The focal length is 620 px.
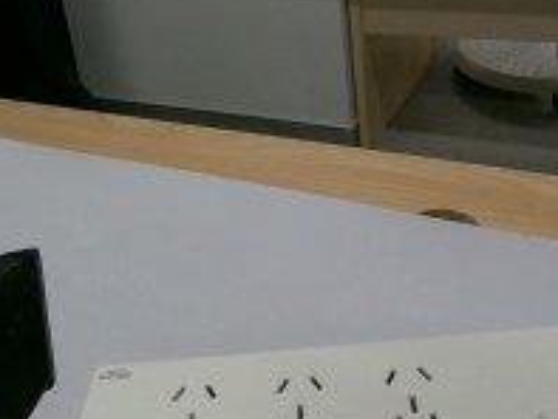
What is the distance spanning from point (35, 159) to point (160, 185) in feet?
0.425

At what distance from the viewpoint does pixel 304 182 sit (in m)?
0.458

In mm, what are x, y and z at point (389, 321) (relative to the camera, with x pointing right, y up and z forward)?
(55, -56, 306)

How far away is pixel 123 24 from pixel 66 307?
4.936 ft

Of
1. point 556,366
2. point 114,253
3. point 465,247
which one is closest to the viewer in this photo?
point 556,366

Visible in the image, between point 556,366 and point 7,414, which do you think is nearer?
point 7,414

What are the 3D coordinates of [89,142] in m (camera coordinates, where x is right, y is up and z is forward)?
(-0.171, 0.060, 0.557)

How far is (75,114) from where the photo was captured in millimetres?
621

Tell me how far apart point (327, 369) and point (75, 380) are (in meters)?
0.131

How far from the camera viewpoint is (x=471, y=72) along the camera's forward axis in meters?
1.808

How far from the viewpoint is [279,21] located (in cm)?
152.4

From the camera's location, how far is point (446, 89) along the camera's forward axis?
1.902 meters

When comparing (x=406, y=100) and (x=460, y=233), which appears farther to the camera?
(x=406, y=100)

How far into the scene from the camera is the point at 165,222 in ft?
1.324

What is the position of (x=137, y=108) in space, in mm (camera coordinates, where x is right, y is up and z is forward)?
(-420, 298, 1837)

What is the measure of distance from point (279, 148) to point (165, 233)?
15.0 centimetres

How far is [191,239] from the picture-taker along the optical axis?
386 millimetres

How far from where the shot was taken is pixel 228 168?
0.488 meters

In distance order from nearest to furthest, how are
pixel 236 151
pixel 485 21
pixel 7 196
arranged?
pixel 7 196 < pixel 236 151 < pixel 485 21

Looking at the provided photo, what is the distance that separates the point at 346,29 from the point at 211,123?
0.499 meters

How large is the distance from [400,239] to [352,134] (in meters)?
1.275

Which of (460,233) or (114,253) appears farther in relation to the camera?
(114,253)

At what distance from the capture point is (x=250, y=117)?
170.9 cm
